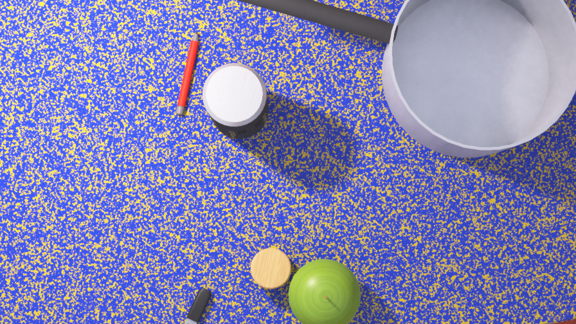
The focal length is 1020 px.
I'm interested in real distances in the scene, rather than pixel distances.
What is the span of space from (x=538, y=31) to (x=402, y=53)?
0.515 ft

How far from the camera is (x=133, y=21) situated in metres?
1.173

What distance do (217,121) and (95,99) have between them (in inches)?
7.60

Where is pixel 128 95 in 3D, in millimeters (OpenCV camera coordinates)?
(-183, -76, 1166)

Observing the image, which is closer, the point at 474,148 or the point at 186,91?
the point at 474,148

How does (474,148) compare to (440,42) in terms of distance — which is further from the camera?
(440,42)

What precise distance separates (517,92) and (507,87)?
0.041 feet

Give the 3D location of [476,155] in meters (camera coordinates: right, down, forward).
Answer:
(0.209, -0.007, 1.132)

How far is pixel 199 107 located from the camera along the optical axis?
1.165m

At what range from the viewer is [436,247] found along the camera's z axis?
115.0 centimetres

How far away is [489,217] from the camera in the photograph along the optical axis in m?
1.154

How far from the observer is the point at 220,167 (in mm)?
1158

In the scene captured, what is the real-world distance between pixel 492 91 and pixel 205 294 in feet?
1.307

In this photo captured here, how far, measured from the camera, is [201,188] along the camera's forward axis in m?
1.156

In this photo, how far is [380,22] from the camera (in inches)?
41.60

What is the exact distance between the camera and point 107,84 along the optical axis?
1167mm

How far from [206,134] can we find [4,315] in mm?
304

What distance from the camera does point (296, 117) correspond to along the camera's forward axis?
3.817 feet

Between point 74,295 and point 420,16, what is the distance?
505 millimetres

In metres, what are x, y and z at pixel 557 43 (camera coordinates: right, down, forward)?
(0.296, -0.130, 1.119)
